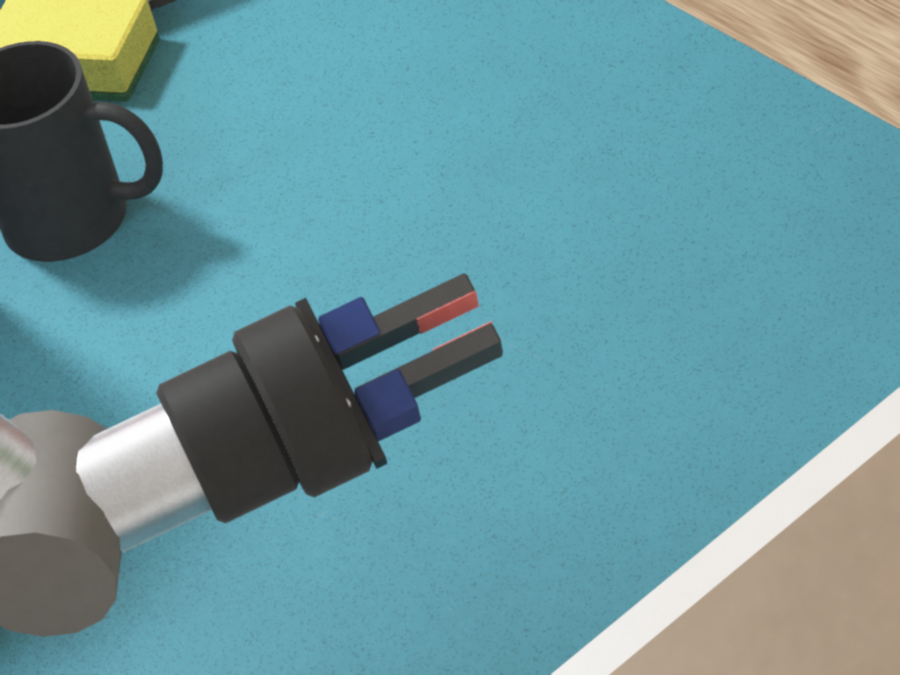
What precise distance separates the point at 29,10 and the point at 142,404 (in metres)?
0.317

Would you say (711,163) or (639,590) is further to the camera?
(711,163)

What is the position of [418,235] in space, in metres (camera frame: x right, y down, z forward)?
(-0.017, -0.056, 2.045)

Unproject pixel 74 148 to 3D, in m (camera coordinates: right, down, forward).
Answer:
(-0.204, -0.103, 2.043)

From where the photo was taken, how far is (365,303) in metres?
1.727

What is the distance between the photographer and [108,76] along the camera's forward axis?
2.162 metres

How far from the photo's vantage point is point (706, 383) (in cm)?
192.3

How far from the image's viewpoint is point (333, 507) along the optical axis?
1.910 m

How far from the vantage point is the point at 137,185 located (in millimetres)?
2071

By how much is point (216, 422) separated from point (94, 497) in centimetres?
6.5

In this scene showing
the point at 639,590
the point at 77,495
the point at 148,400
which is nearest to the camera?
the point at 77,495

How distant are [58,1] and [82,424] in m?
0.538

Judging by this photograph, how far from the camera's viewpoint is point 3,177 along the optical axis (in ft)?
6.714

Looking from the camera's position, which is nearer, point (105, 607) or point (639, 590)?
point (105, 607)

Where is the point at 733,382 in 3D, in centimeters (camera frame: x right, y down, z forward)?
(14.5, 2.3, 191.9)

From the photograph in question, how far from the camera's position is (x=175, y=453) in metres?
1.694

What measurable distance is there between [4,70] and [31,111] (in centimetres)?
3.3

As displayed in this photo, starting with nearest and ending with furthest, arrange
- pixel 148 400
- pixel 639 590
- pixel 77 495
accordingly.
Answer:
pixel 77 495, pixel 639 590, pixel 148 400

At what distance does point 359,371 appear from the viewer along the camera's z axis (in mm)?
1978

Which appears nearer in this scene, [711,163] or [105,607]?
[105,607]

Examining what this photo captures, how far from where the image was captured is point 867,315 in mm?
1936

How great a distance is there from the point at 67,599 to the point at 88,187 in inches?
16.53

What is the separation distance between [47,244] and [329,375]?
43.2 centimetres
